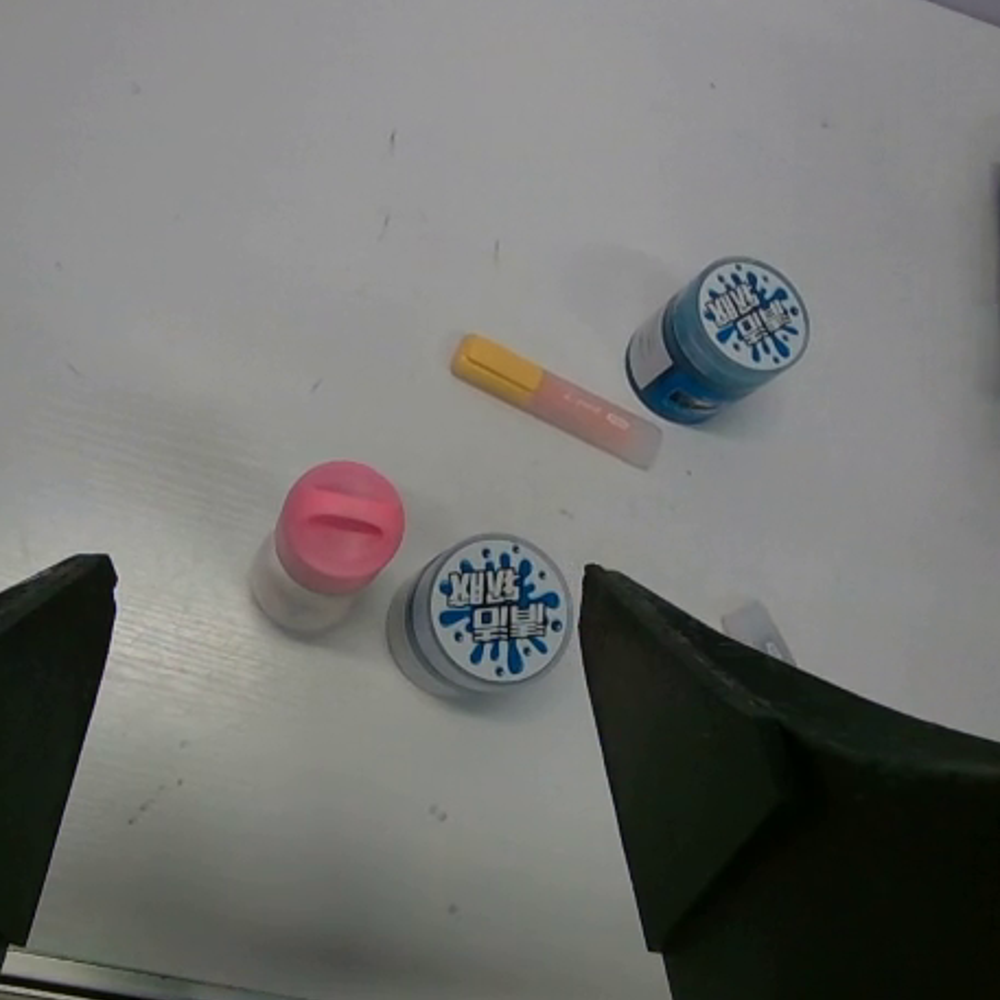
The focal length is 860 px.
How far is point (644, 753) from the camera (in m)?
0.11
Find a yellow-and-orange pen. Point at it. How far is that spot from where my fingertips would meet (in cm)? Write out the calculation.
Where the fingertips would meet: pixel (341, 583), depth ≈ 14.9 cm
Yellow-and-orange pen: pixel (486, 364), depth ≈ 43.9 cm
Forward = object depth - fingertip depth = 43.9 - 14.9 = 29.0 cm
Right of the fingertips ≈ 6.2 cm
Down from the fingertips ≈ -7.9 cm
Straight-line distance = sqrt(forward^2 + right^2 + down^2) = sqrt(29.0^2 + 6.2^2 + (-7.9)^2) = 30.7 cm
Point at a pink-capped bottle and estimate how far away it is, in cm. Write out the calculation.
Location: (340, 528)
Edges: (281, 513), (370, 580)
Span in pixels = sqrt((370 - 281)^2 + (580 - 513)^2) = 111 px
Physical span ≈ 3.7 cm
Depth = focal length * physical span / span in pixels = 860 * 3.7 / 111 = 28.7 cm
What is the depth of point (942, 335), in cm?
52.6
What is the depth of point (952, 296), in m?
0.54
